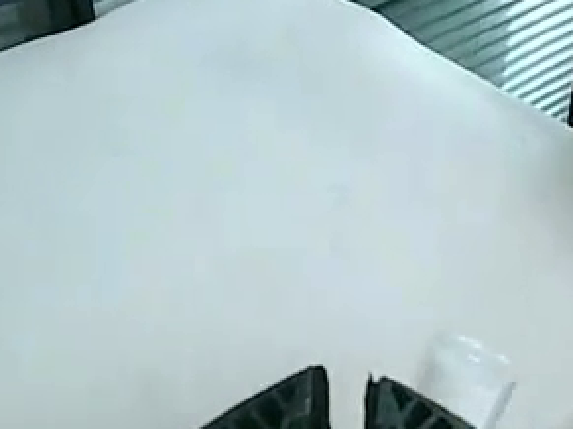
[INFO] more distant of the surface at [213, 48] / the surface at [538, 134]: the surface at [213, 48]
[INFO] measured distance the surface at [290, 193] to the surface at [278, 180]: 1.7 centimeters
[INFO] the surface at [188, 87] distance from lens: 69.5 centimeters
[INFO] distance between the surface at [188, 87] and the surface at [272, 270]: 21.0 centimeters
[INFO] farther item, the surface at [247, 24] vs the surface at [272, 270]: the surface at [247, 24]
